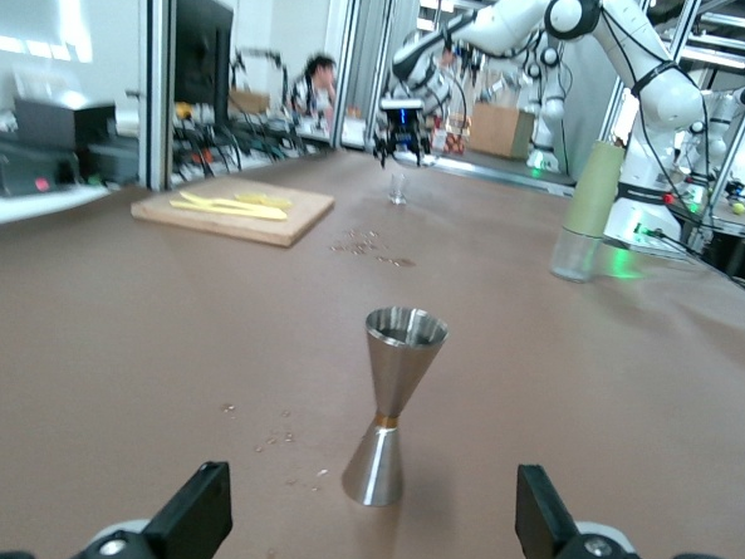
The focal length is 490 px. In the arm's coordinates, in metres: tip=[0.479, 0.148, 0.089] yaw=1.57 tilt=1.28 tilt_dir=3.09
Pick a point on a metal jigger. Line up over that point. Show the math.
Metal jigger: at (372, 471)
Where the gripper would land: below the picture
Gap right in the picture ≈ 0.005 m
Gap up in the picture ≈ 0.107 m
Picture right, in the arm's axes = (cos(yaw), sin(yaw)) = (cos(1.57), sin(1.57)) = (0.001, 1.000)
Picture up, in the arm's axes = (-sin(yaw), cos(yaw)) = (-1.000, 0.001)
Move = gap right × picture right + gap up × picture up = 0.005 × (0.001, 1.000) + 0.107 × (-1.000, 0.001) = (-0.107, 0.005) m
Goal = tip + move = (0.479, 0.148) + (-0.107, 0.005) = (0.372, 0.153) m
Length of the move = √((-0.107)² + 0.005²) = 0.107 m
Already lined up (within 0.02 m)? 0.107 ≥ 0.02, so no
